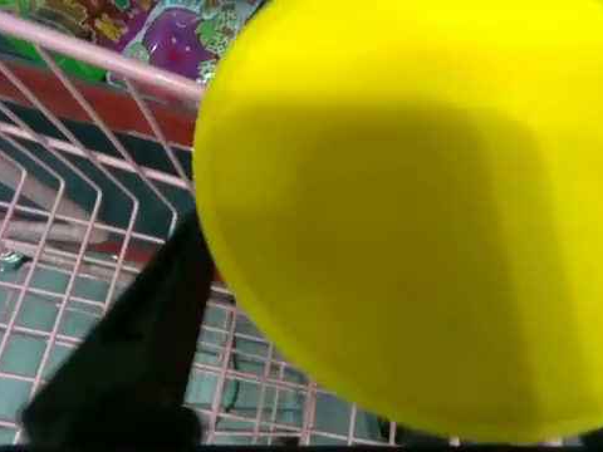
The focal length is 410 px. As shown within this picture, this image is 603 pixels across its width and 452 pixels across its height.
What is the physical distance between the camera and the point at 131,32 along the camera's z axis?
1.286ft

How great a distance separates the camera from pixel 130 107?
0.38 m

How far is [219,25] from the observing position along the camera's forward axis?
39.5cm

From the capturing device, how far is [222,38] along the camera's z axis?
0.39 m

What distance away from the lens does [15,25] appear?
14.4cm

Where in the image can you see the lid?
(462,214)

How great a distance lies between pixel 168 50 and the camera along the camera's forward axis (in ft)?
1.27

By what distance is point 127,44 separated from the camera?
0.39m

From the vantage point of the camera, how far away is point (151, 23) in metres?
0.39
